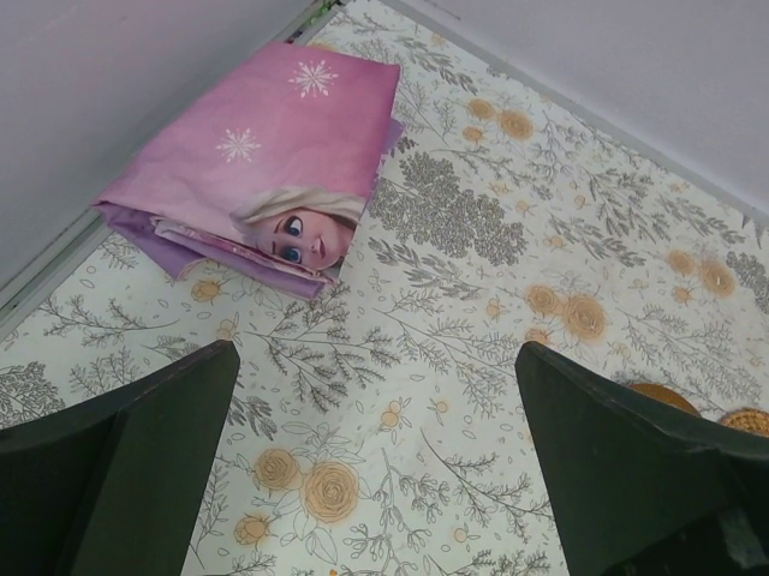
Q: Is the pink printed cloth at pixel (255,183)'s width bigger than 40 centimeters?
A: No
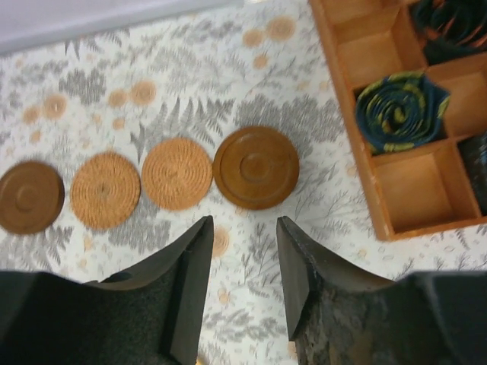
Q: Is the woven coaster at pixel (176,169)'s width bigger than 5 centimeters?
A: Yes
